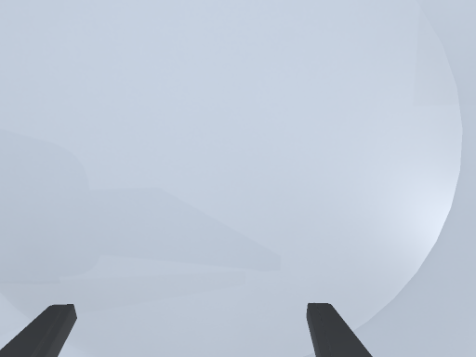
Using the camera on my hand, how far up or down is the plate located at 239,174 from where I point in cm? Looks like 3.1 cm up.
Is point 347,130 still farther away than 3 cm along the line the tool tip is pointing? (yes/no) No.
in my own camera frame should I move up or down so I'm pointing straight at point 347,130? Up, in the camera frame.
